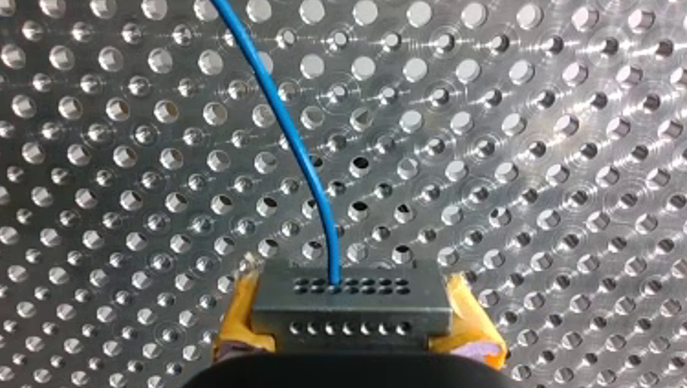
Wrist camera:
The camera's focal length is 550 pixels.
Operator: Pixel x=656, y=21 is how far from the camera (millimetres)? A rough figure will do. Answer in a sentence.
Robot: The distance from the camera to pixel x=656, y=21 is 204 millimeters.
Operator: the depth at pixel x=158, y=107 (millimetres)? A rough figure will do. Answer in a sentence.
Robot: Measured from the camera, pixel x=158, y=107 is 227 millimeters away.
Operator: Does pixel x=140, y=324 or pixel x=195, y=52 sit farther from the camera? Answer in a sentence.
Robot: Of pixel x=140, y=324 and pixel x=195, y=52, the one with the larger depth is pixel x=140, y=324.
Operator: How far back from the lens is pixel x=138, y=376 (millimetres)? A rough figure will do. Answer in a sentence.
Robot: The camera sees pixel x=138, y=376 at a depth of 278 millimeters.
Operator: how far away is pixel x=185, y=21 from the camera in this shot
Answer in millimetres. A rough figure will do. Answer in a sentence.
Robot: In camera coordinates, pixel x=185, y=21 has a depth of 215 millimeters.
